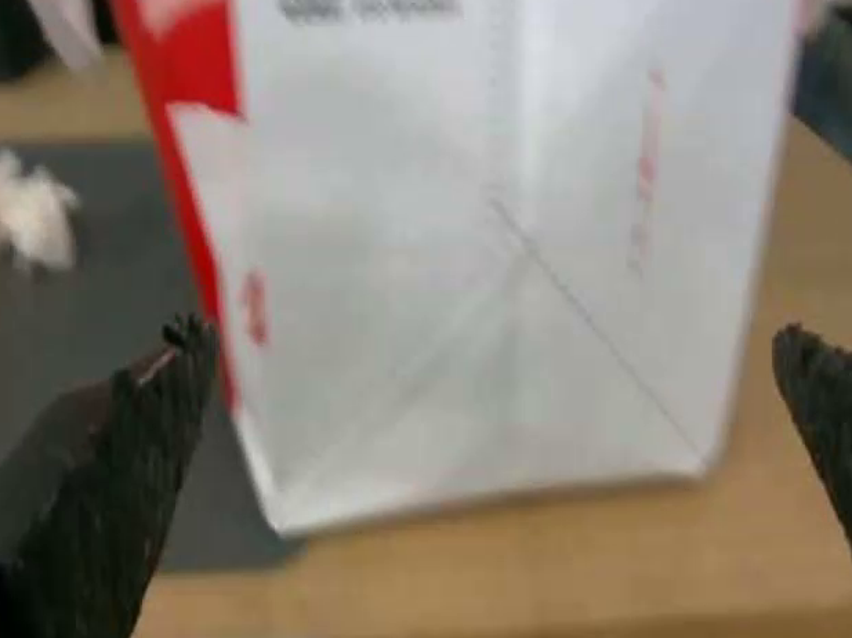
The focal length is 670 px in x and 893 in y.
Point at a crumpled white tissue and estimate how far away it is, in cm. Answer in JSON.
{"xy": [13, 210], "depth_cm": 44.1}
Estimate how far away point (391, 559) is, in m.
0.285
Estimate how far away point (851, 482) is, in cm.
10.4
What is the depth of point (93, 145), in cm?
58.6
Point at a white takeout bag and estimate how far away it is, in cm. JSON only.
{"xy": [497, 166], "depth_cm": 24.0}
